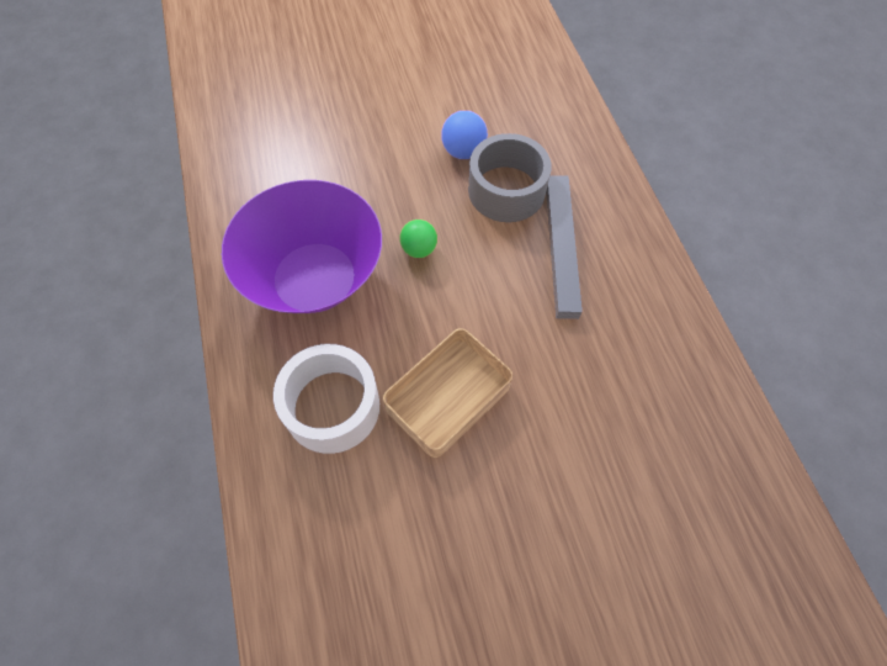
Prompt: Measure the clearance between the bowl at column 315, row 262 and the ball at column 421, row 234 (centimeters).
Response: ~4cm

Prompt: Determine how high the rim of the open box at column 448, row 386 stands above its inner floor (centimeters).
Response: ~3cm

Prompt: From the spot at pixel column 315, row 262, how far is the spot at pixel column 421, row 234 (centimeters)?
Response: ~13cm

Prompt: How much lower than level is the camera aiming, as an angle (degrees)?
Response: ~64°

